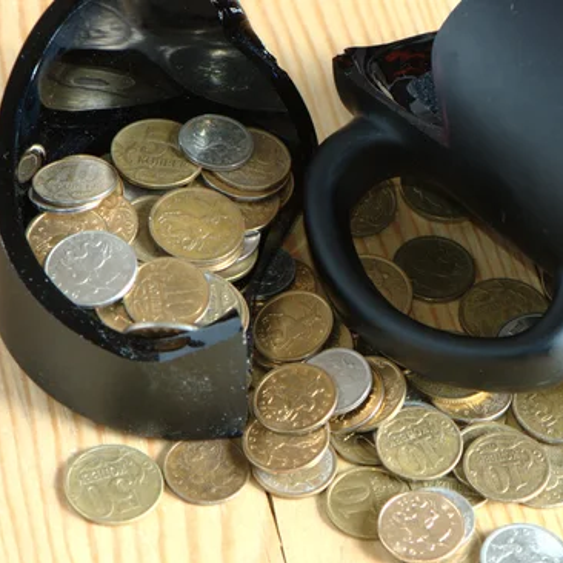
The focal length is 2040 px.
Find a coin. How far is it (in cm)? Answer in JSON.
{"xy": [113, 483], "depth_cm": 40.3}
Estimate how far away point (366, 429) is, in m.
0.420
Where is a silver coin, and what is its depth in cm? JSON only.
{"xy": [93, 268], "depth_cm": 40.4}
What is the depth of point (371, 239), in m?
0.452
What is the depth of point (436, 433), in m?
0.421
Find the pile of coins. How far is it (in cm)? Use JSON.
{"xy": [160, 220], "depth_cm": 42.5}
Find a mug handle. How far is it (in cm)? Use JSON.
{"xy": [403, 333], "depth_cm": 40.4}
